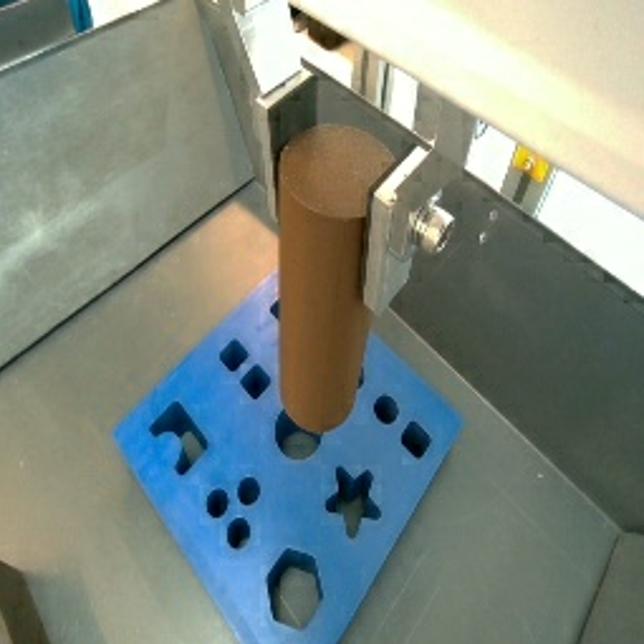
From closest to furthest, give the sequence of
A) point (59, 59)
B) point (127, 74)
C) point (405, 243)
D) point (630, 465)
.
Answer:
point (405, 243) < point (630, 465) < point (59, 59) < point (127, 74)

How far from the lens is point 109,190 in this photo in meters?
0.47

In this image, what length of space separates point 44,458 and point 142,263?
19.5cm

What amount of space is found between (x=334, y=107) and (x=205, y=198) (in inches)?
7.64

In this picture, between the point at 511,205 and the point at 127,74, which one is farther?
the point at 127,74

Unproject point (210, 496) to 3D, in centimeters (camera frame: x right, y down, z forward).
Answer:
(-9.2, 10.8, 32.3)

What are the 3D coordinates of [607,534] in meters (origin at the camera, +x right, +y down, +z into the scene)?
(0.265, 0.148, 0.369)

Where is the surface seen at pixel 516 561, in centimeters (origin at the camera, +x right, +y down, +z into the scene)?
(17.5, 16.2, 35.5)

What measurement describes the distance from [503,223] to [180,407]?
32.1cm

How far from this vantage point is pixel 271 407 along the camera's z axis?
14.09 inches

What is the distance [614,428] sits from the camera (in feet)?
1.14

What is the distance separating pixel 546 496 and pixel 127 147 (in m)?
0.55

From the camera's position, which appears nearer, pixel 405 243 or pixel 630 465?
pixel 405 243

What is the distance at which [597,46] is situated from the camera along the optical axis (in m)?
0.06

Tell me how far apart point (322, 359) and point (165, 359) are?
324 mm

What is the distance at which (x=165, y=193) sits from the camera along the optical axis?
0.50 m

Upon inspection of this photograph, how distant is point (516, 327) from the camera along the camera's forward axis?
381mm

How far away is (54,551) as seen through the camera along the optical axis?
0.34 metres

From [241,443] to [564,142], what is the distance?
312 mm

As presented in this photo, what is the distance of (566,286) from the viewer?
13.30 inches

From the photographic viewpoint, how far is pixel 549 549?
361mm

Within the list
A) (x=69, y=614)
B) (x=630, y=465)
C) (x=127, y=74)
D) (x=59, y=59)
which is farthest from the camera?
(x=127, y=74)

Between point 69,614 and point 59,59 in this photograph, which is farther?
point 59,59
